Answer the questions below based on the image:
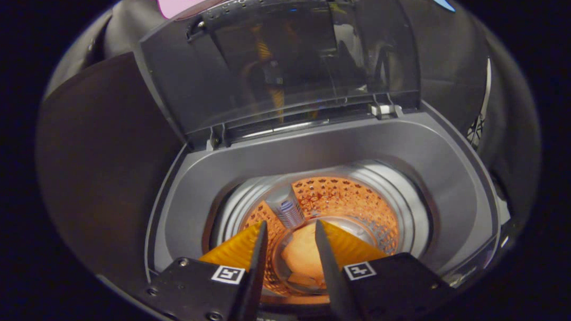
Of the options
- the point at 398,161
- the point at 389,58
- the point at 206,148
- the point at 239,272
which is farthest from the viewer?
the point at 206,148

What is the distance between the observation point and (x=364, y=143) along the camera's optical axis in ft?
0.673

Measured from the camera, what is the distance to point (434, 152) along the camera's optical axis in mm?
146

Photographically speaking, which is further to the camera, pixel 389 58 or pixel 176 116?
pixel 176 116

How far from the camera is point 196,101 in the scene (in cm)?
19.9

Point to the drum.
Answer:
(351, 208)

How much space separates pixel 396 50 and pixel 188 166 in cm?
32.0

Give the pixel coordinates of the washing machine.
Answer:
(441, 171)

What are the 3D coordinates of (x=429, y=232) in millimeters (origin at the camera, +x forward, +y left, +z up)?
(128, -162, -96)

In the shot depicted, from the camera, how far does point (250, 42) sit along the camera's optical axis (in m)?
0.145

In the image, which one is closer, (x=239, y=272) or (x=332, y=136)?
(x=239, y=272)

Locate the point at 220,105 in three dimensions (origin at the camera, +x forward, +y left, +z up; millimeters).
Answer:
(207, 86, 83)

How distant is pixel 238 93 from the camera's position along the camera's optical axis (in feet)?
0.647

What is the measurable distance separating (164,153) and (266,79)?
0.612 feet

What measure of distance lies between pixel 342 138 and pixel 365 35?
152 millimetres

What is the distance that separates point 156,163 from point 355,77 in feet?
0.952

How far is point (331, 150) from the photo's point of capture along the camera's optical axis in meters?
0.216

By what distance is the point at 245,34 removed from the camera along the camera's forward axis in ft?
0.446

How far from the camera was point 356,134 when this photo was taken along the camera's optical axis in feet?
0.639
